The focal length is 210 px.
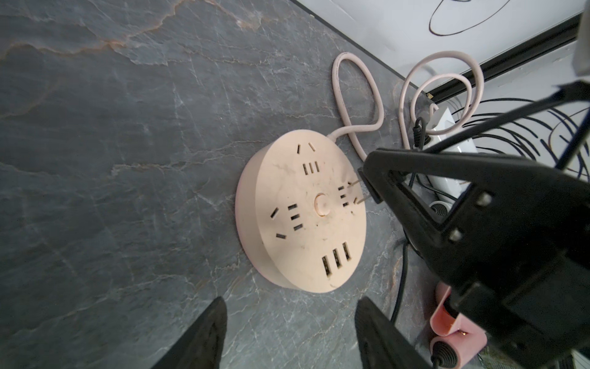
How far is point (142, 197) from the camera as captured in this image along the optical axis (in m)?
0.11

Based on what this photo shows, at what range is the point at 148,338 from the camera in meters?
0.10

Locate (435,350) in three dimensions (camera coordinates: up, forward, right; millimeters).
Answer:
(-181, 244, 169)

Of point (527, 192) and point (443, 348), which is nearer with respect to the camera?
point (527, 192)

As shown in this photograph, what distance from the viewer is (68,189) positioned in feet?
0.30

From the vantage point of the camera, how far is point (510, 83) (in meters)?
0.45

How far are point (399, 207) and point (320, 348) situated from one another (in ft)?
0.39

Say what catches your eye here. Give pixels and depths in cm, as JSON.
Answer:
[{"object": "round socket hub", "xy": [303, 223], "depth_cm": 13.5}, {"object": "bench", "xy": [127, 159], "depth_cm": 10.8}]

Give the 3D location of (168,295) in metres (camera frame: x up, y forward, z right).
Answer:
(-0.053, 0.107, -0.065)

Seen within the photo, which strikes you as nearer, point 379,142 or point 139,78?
point 139,78

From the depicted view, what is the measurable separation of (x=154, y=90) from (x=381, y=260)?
0.820 feet

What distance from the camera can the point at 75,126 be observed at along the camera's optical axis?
3.85 inches

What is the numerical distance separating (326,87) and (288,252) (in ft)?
0.60

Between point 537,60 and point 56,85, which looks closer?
point 56,85

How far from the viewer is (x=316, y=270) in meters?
0.13

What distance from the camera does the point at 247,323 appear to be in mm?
129

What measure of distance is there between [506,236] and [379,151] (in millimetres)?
72

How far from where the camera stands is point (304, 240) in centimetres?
13.3
